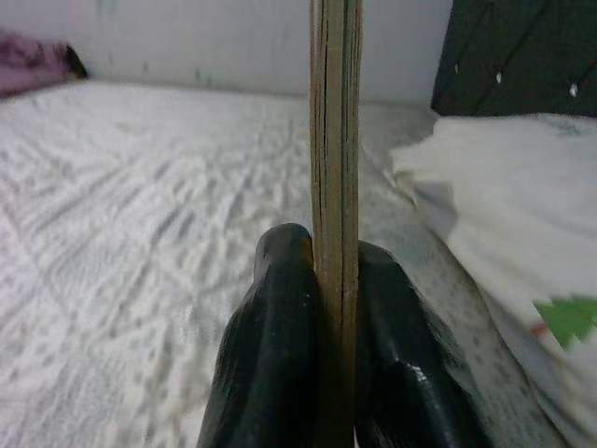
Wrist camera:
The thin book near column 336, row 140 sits 7.0 cm from the camera.
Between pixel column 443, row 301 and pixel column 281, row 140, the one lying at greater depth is pixel column 281, row 140.
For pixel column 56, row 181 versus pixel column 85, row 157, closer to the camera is pixel column 56, row 181.
